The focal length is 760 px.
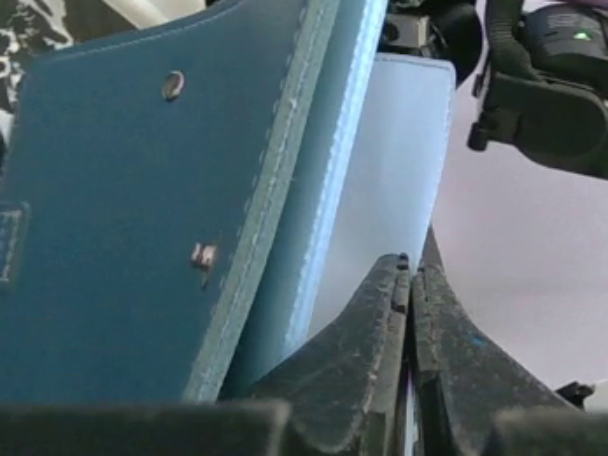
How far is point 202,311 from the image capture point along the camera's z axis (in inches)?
5.09

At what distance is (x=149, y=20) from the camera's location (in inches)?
13.21

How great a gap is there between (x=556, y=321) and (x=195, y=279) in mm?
693

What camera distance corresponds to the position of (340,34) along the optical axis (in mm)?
132

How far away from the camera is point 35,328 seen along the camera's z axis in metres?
0.17

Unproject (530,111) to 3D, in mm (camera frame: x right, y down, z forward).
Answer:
(96, -49, 308)

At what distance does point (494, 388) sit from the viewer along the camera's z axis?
8.2cm

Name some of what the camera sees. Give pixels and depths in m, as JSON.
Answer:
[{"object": "blue outer panel", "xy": [139, 200], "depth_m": 0.154}]

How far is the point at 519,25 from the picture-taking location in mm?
322

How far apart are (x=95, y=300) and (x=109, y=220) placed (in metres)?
0.02

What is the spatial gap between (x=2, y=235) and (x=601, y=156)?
0.795 feet

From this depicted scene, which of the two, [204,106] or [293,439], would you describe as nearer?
[293,439]

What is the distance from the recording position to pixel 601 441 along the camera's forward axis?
32mm

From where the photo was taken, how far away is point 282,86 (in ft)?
0.42

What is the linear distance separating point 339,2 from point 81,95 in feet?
0.24

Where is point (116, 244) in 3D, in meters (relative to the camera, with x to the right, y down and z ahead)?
(-0.036, 0.003, 0.155)

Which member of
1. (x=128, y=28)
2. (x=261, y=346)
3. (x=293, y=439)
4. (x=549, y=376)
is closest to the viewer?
(x=293, y=439)

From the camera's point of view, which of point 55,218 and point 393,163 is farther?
point 55,218
